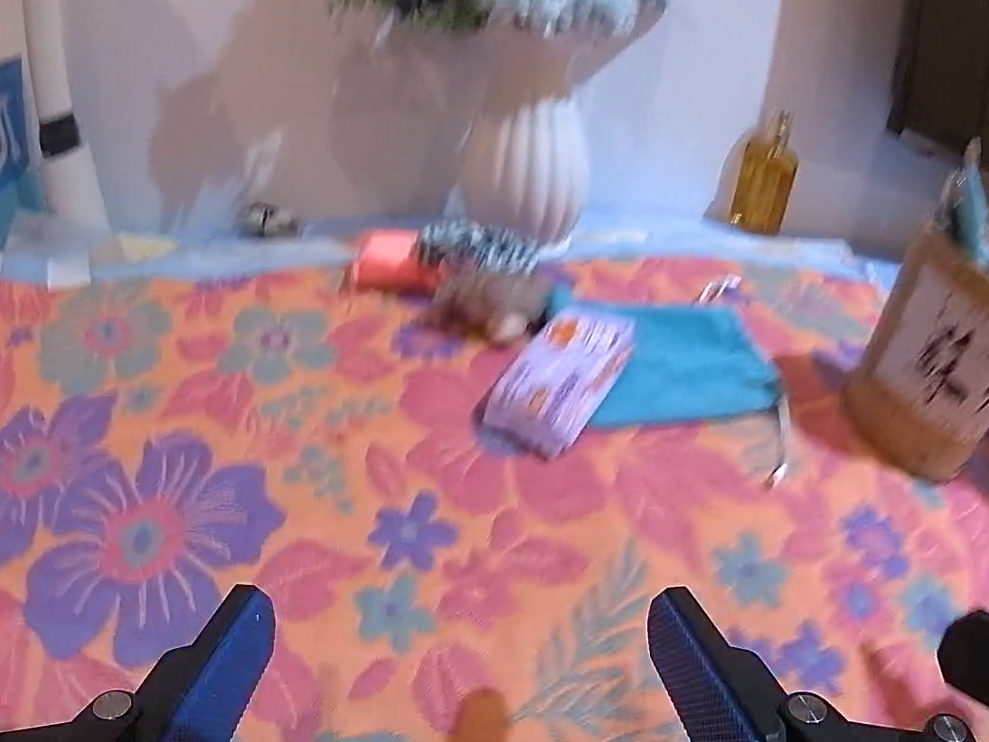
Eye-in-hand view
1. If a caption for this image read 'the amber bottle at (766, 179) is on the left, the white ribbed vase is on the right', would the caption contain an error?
yes
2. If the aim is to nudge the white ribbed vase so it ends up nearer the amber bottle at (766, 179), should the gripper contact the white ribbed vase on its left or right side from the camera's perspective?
left
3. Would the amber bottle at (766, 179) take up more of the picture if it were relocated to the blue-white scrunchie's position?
yes
